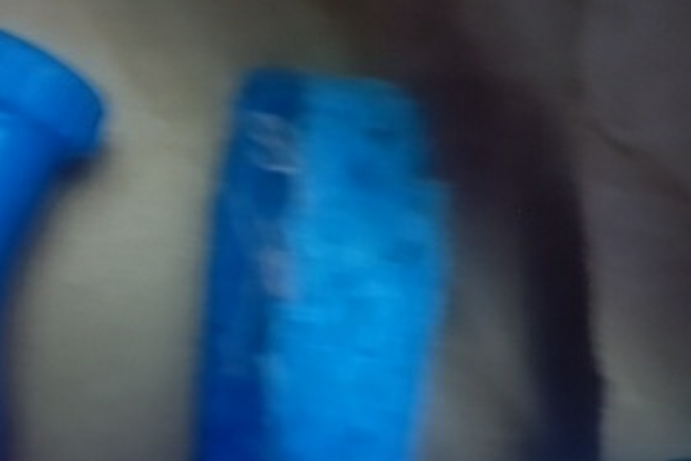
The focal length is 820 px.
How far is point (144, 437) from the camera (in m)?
0.099
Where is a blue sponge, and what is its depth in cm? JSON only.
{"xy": [326, 269], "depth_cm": 8.1}
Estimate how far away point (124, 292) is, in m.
0.098
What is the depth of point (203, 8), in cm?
9.9
